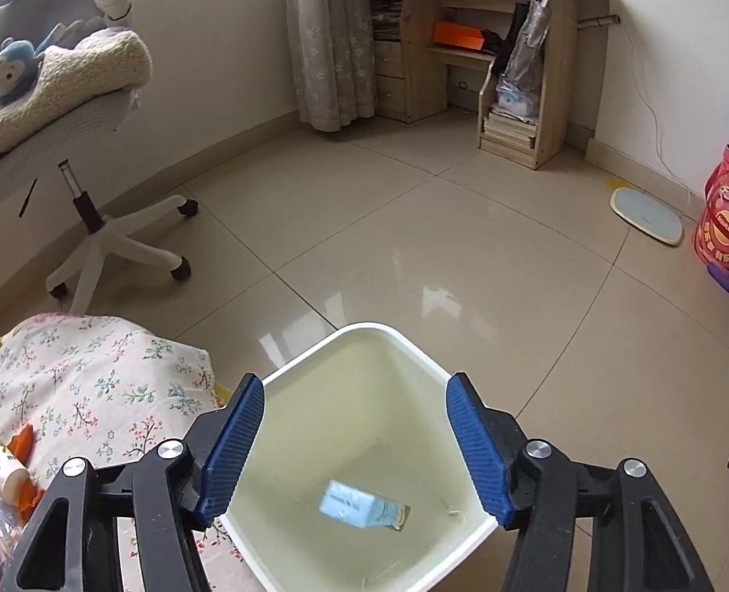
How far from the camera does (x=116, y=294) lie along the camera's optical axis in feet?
2.634

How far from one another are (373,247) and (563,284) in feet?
1.491

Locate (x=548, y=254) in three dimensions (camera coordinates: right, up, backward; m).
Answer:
(0.449, 0.101, -0.772)

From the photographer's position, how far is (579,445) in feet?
1.534

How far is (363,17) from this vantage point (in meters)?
1.041

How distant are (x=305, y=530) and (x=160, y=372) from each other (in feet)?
0.922

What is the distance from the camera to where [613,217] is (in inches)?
33.47

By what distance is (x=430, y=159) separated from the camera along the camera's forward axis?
1124mm

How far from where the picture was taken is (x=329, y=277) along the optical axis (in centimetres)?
78.0

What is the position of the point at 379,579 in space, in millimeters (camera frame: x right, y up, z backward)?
(21, -363, -344)

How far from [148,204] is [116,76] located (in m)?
0.840

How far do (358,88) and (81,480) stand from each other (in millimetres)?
1465

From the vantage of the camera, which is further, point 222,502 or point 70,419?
point 70,419

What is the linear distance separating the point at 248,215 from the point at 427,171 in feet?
1.890

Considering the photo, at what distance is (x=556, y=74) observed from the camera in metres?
0.831

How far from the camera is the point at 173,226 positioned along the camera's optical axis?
3.277 ft

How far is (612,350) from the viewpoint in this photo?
0.574 metres

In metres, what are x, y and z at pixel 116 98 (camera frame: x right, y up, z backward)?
(-0.469, 0.376, -0.467)

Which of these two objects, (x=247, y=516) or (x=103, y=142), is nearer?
(x=247, y=516)

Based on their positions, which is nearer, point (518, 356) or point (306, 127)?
point (518, 356)

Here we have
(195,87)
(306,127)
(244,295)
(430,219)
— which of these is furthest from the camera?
(306,127)

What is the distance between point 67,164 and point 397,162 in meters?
1.018

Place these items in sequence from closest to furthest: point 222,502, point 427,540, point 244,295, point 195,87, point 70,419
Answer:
point 222,502 → point 70,419 → point 427,540 → point 244,295 → point 195,87
